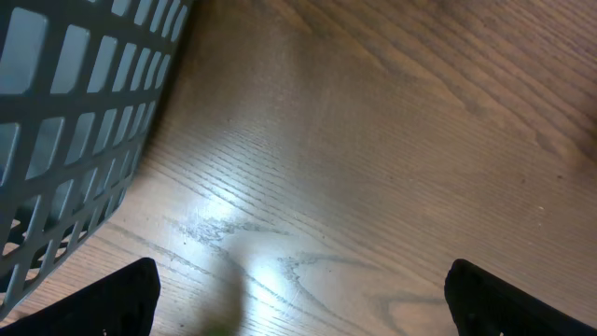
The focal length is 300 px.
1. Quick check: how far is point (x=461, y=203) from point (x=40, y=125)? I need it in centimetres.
33.4 centimetres.
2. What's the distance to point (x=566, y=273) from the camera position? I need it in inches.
13.2 inches.
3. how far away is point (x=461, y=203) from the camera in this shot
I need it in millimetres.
311 millimetres.
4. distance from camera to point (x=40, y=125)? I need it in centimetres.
11.1 centimetres.
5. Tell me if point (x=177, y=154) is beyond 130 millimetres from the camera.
Yep.
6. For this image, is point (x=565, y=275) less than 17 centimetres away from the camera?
Nope.
